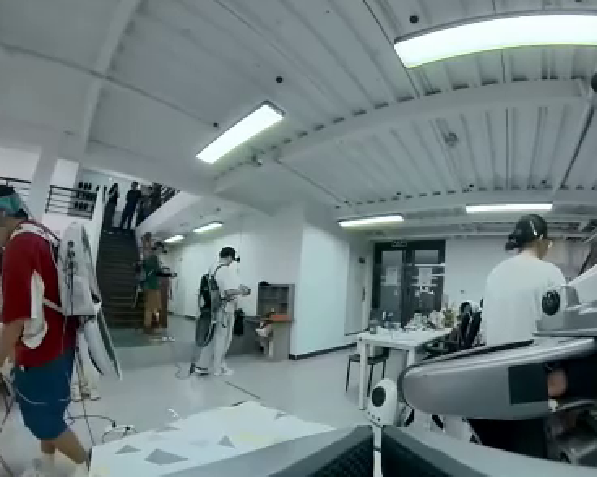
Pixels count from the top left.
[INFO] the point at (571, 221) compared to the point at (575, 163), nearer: The point at (575, 163)
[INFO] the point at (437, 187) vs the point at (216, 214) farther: The point at (216, 214)
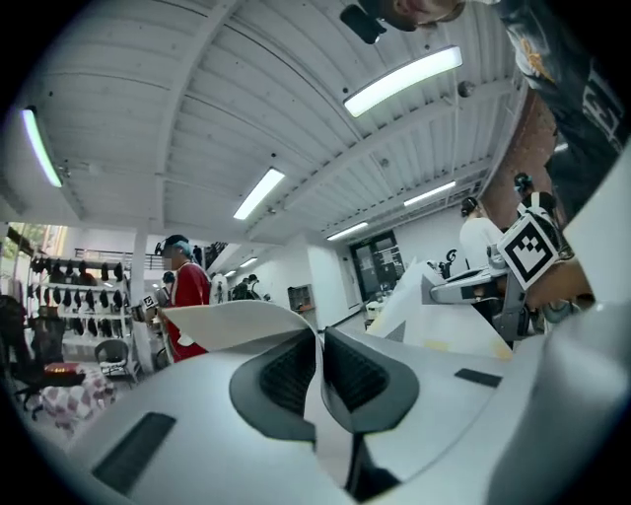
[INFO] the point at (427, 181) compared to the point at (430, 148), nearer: The point at (430, 148)
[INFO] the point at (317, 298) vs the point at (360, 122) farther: The point at (317, 298)
